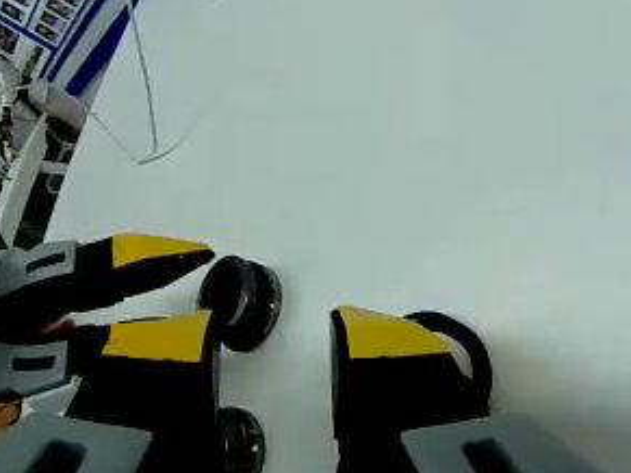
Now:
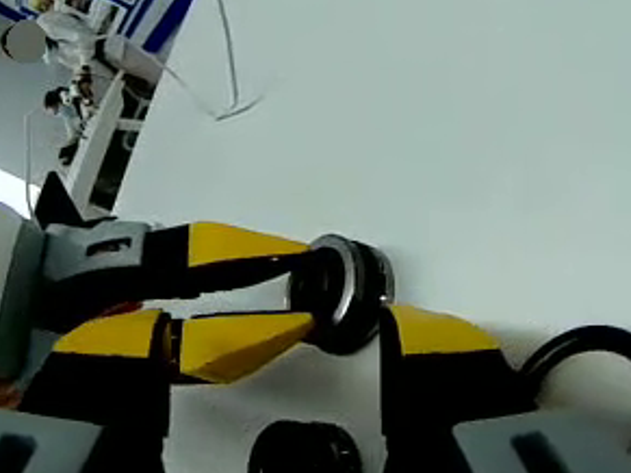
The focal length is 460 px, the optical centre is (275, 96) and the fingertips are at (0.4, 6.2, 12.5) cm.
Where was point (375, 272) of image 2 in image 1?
[266, 286]
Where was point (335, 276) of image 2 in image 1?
[233, 289]
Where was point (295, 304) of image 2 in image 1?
[207, 312]
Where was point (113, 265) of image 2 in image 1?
[51, 276]
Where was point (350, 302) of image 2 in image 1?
[244, 309]
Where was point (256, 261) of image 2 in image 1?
[169, 261]
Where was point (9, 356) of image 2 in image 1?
out of view
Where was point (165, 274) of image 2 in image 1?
[96, 281]
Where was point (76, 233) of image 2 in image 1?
[17, 253]
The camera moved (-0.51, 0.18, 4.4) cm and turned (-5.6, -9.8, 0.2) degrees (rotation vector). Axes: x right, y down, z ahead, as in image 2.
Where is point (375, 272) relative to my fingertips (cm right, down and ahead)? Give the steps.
Same point in image 1: (266, 286)
Lens distortion: large, but it has little effect on this depth
Without the rotation = (266, 286) rotated by (5.6, 9.8, -0.2) degrees = (345, 237)
Shift in y = 237 - 272 = -35 px
Pixels from centre = 237 - 96 = 141 px
Depth = (focal length · move down - pixels from centre · move ahead) / shift = (460 · 0.18 - 141 · 4.4) / (-35) = (82.8 - 620.4) / (-35) = -537.6 / (-35) = 15.4 cm
Right of the camera ≈ 3.6 cm
Down from the camera ≈ 6.3 cm
Offset = (right, down, depth) - fingertips = (3.6, 6.3, 15.4) - (0.4, 6.2, 12.5) = (3.2, 0.1, 2.9) cm
Between the fingers? no
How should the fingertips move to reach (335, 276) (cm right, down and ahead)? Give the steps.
Same point in image 1: (233, 289)
Lens distortion: too large to triangulate
Estimated depth ≈ 14.8 cm
Right of the camera ≈ 2.0 cm
Down from the camera ≈ 6.2 cm
Offset = (right, down, depth) - fingertips = (2.0, 6.2, 14.8) - (0.4, 6.2, 12.5) = (1.6, 0.0, 2.3) cm
Between the fingers? no
